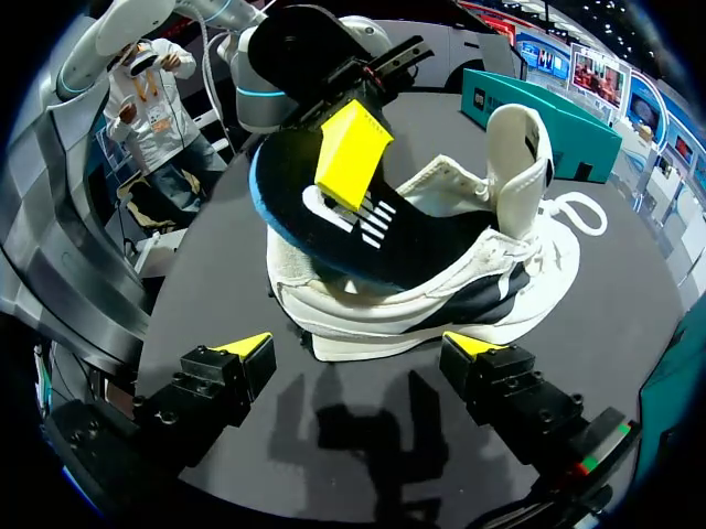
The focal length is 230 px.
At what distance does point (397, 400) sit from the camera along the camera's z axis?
0.153 m

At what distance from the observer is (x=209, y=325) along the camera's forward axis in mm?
207

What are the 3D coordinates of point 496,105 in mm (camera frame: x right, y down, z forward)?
(305, -325, 368)

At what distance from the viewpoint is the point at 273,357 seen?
10.3cm

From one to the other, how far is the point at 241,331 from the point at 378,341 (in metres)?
0.138

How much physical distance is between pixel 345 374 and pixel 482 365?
5.12 inches

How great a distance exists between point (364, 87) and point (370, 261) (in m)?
0.096

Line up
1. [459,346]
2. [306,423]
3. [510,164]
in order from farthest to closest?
1. [306,423]
2. [510,164]
3. [459,346]

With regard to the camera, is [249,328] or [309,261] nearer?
[309,261]

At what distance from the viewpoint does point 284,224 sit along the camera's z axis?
0.221 ft

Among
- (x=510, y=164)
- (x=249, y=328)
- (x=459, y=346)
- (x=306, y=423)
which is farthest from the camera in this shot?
(x=249, y=328)

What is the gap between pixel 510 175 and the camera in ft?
0.386

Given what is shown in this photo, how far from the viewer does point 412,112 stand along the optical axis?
0.539 m

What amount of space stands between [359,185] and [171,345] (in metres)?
0.274

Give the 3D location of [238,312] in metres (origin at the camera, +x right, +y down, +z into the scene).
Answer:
(-0.124, 0.061, 0.216)

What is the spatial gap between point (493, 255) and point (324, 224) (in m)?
0.083

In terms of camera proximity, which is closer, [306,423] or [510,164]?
[510,164]

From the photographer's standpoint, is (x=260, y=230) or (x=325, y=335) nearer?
(x=325, y=335)

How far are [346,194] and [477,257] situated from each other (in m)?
0.067

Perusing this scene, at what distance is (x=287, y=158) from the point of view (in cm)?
7.6

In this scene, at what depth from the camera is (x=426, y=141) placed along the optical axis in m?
0.414

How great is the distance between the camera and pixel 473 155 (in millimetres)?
370

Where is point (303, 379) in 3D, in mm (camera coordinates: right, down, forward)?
(-45, 105, 170)
